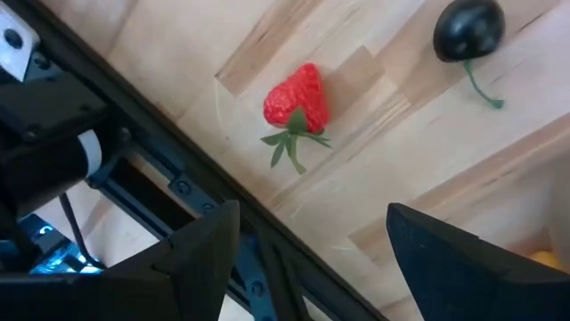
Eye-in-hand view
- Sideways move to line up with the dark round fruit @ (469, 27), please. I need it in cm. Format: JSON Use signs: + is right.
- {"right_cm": 6.1}
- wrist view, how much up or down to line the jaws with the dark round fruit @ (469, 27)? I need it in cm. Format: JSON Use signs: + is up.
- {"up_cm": 6.7}
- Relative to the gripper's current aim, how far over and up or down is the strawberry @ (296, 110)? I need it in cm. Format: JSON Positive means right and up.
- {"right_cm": -0.6, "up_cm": 3.2}
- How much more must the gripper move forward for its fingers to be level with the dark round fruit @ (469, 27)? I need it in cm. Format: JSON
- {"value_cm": 2.6}
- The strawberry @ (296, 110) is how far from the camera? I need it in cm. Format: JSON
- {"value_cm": 13.6}
